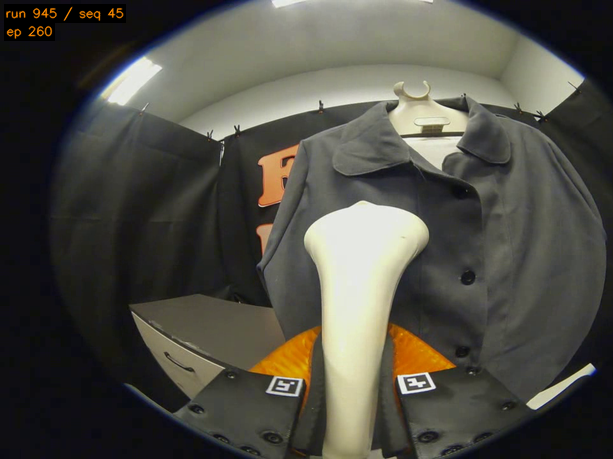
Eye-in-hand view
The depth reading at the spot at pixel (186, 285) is 863 millimeters.
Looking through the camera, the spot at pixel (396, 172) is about 197 millimeters away.
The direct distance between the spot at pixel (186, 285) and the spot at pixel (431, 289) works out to 1028 millimeters.
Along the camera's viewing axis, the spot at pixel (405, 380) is 54 millimeters out.
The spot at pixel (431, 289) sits 159 millimeters from the camera.
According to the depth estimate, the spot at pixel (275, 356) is 91 millimeters from the camera.
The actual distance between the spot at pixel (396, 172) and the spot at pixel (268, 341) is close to 366 millimeters.
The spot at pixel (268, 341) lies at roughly 323 millimeters from the camera.
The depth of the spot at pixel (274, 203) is 992 millimeters.
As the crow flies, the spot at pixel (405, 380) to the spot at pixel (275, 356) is 67 millimeters.
